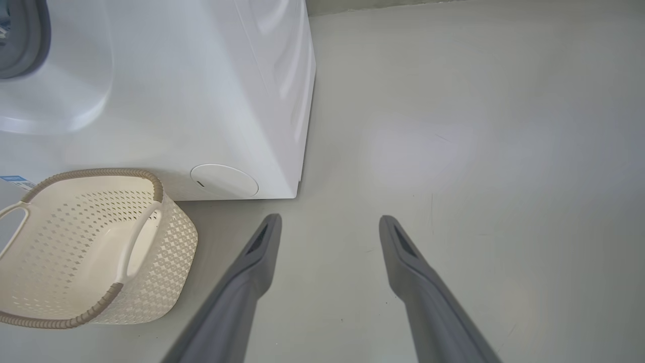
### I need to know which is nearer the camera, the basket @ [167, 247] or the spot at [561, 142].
the basket @ [167, 247]

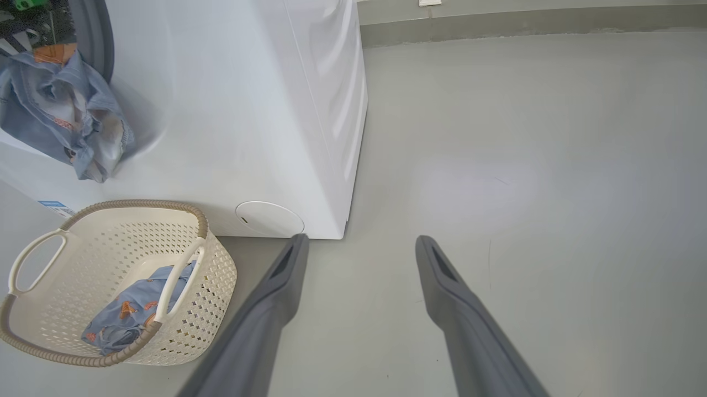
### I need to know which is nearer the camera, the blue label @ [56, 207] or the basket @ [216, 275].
the basket

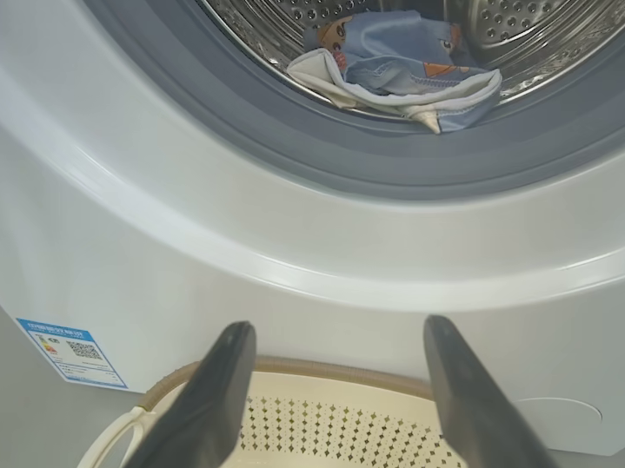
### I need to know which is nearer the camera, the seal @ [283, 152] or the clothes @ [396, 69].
the seal

